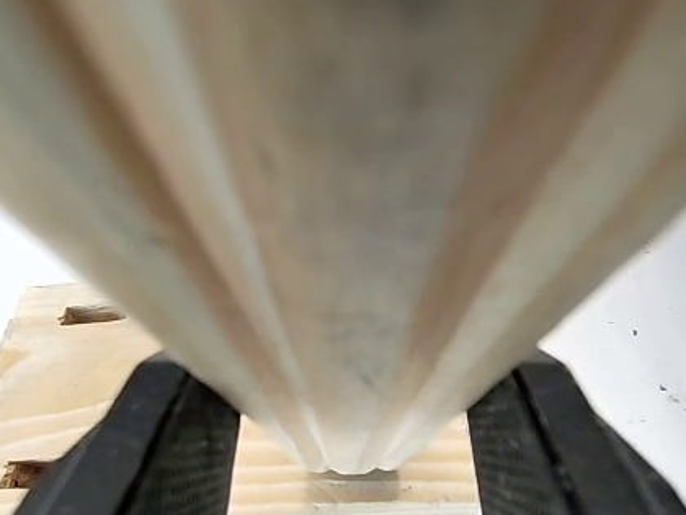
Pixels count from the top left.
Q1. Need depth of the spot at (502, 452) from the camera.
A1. 0.070 m

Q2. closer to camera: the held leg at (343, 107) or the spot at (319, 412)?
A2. The held leg at (343, 107)

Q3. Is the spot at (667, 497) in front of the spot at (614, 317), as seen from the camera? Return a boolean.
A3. True

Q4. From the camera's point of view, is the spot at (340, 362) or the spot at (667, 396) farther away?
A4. The spot at (667, 396)

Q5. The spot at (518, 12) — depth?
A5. 0.035 m

